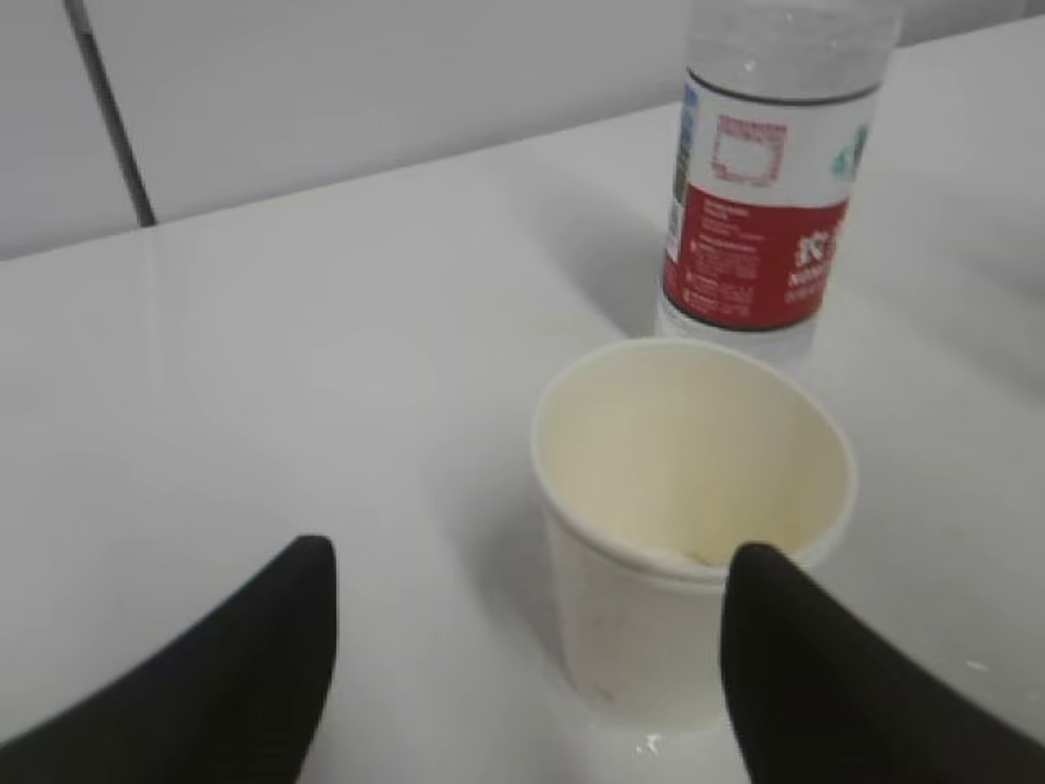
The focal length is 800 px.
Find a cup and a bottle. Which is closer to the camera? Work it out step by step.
Cup: pixel (694, 490), depth ≈ 22.9 cm
Bottle: pixel (761, 231), depth ≈ 27.0 cm
Comparison: 22.9 < 27.0
Closer: cup
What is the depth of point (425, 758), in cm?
20.6
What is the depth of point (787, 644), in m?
0.096
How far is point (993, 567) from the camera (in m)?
0.249
